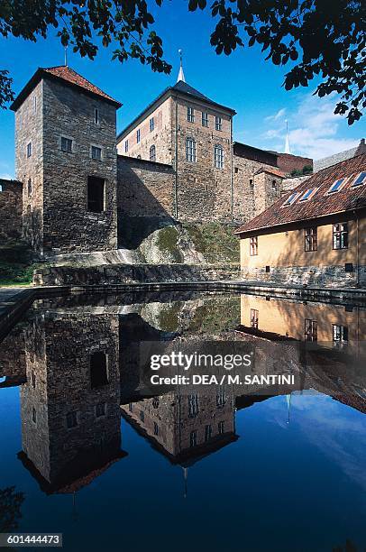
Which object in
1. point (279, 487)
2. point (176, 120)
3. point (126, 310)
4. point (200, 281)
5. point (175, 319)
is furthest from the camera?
point (176, 120)

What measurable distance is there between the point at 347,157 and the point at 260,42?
1837 inches

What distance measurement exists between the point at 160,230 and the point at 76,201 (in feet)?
26.9

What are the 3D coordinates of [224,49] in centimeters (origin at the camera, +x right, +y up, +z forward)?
(62, 334, 448)

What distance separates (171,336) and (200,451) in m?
3.49

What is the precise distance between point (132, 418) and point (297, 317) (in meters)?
6.18

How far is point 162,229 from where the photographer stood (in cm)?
2752

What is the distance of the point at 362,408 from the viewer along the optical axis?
2.91 meters

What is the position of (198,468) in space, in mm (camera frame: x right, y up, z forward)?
(106, -1292, 2045)

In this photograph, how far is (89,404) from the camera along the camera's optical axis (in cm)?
298

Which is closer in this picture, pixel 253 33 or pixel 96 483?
pixel 96 483

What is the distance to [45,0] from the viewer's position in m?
4.46

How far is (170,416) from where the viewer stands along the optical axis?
2805 mm

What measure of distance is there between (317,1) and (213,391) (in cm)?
504

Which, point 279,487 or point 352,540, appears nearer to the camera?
point 352,540

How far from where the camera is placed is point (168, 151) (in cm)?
3075

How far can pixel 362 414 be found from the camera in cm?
279

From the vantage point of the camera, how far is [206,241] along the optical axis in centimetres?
2855

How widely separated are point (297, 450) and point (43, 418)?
2.15 m

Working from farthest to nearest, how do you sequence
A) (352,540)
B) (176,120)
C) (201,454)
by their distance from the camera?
(176,120), (201,454), (352,540)

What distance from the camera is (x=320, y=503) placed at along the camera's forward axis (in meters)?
1.66

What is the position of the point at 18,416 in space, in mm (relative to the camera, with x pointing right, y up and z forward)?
(-1534, -1307, 2840)

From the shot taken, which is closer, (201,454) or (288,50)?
(201,454)
